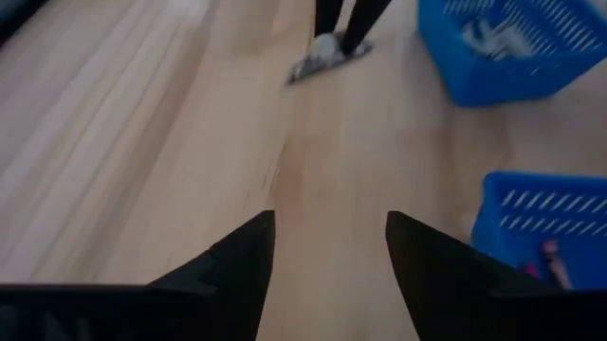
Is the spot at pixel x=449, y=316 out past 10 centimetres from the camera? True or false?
False.

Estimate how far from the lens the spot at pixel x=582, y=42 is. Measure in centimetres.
Approx. 24.4 centimetres.

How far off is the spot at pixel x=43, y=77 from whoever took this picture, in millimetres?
Approx. 345 millimetres.

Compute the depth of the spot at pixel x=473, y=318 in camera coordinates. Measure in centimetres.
Approx. 6.1 centimetres.

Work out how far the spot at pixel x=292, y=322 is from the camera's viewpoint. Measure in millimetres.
Approx. 193 millimetres.

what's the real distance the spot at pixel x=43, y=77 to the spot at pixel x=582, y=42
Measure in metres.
Approx. 0.529 metres.

